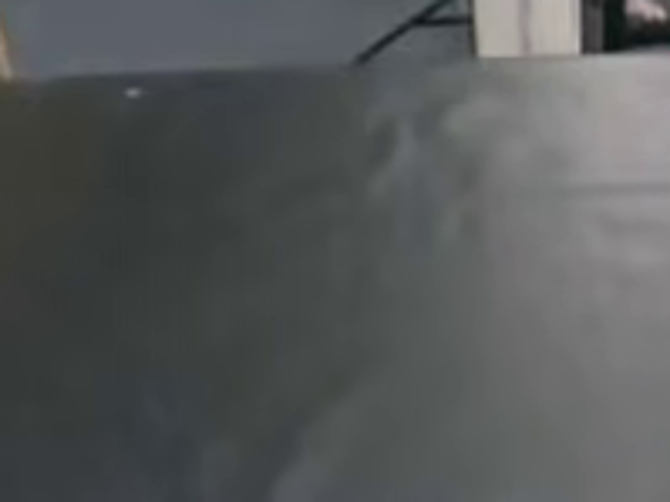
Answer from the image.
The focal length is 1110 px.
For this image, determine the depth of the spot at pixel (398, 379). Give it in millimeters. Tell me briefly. The spot at pixel (398, 379) has a depth from the camera of 341 mm.
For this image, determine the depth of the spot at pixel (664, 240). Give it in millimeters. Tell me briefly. The spot at pixel (664, 240) has a depth from the camera of 388 mm.
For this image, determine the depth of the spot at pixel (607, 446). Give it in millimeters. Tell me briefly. The spot at pixel (607, 446) has a depth from the camera of 307 mm.
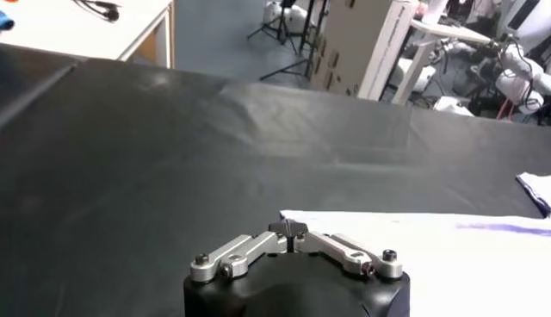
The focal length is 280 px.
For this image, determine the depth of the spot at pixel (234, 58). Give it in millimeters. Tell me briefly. The spot at pixel (234, 58) has a depth from the camera of 2650 mm.
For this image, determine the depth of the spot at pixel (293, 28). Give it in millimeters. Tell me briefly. The spot at pixel (293, 28) has a depth from the camera of 3408 mm.
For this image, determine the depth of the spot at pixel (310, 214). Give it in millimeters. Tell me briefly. The spot at pixel (310, 214) has a depth from the camera of 276 mm.
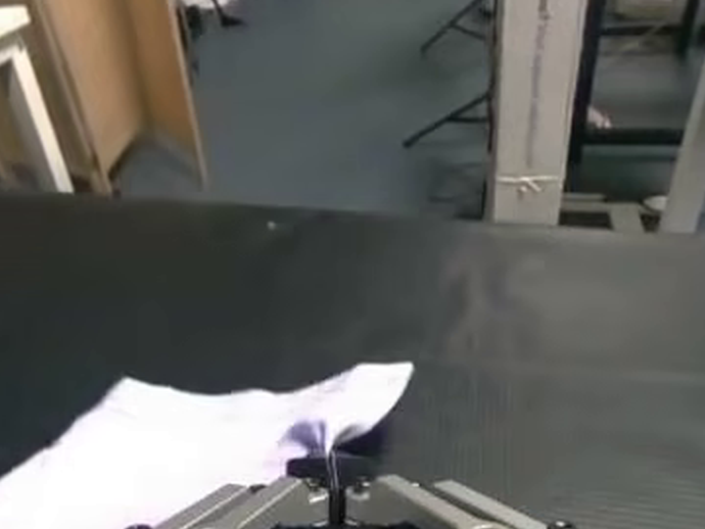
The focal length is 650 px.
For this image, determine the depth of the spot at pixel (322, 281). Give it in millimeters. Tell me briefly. The spot at pixel (322, 281) has a depth from the camera of 374 mm.
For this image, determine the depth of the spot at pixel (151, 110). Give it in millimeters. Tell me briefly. The spot at pixel (151, 110) has a depth from the camera of 2357 mm.
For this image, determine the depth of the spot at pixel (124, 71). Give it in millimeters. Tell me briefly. The spot at pixel (124, 71) has a depth from the camera of 2209 mm.
